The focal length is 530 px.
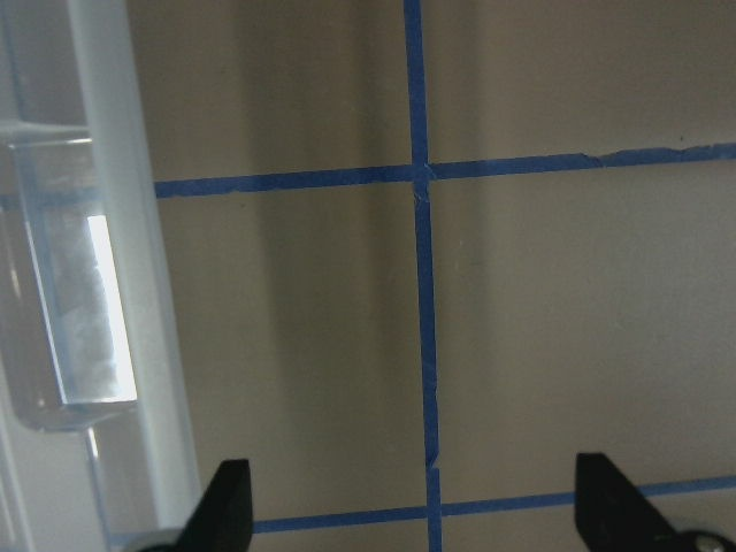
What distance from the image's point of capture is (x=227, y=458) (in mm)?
370

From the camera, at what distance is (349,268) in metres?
0.34

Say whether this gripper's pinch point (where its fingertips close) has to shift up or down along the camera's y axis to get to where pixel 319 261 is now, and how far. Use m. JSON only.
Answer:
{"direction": "up", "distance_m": 0.067}

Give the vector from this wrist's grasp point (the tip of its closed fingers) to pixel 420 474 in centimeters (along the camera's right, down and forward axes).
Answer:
(2.4, 8.3, 21.9)

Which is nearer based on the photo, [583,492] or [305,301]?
[583,492]

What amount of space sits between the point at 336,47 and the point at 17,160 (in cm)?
20.3

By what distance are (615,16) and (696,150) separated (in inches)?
3.83

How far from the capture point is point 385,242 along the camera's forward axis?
34.1cm

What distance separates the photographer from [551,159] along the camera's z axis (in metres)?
0.33

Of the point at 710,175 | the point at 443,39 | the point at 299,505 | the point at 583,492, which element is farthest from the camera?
the point at 299,505

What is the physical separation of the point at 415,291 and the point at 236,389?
0.449 ft

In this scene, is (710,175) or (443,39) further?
(710,175)

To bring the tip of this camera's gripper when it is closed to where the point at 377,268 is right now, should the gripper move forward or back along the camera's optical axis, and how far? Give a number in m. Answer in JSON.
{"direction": "forward", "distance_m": 0.185}

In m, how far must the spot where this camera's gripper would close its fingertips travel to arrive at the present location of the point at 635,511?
0.07

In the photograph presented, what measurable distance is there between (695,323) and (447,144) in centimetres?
20.9

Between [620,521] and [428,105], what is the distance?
26.0 centimetres

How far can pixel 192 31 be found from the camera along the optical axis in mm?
309

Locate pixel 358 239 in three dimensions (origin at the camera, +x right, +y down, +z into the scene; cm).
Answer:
(-0.8, -2.3, 34.0)

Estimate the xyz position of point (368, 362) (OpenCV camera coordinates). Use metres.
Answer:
(-0.001, 0.058, 0.359)

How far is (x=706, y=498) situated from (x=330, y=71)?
0.40 metres

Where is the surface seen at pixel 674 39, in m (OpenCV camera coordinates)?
(0.183, -0.142, 0.320)

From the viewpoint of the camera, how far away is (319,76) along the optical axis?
31.8cm

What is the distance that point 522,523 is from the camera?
1.283 feet

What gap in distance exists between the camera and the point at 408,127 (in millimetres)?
326

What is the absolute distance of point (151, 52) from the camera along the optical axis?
1.019ft

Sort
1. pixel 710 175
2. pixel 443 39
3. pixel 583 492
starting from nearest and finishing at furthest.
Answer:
pixel 583 492
pixel 443 39
pixel 710 175

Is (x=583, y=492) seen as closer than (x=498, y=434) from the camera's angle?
Yes
